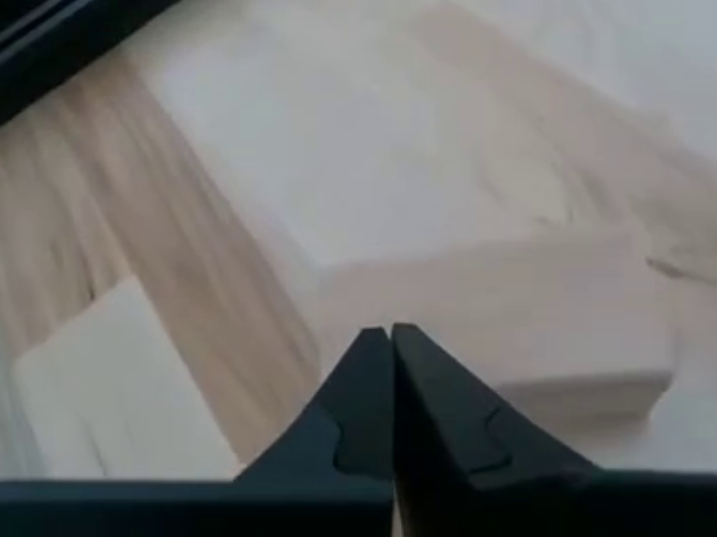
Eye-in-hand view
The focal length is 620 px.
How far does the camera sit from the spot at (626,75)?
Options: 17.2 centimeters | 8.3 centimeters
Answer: 17.2 centimeters
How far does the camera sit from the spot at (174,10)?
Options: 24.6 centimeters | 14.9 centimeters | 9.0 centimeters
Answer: 24.6 centimeters
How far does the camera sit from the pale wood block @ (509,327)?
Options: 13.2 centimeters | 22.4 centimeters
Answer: 13.2 centimeters
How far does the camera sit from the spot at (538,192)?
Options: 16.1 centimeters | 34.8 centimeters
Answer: 16.1 centimeters
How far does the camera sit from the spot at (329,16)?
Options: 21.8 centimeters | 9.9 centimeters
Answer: 21.8 centimeters
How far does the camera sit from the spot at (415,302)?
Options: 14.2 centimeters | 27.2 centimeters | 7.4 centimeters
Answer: 14.2 centimeters
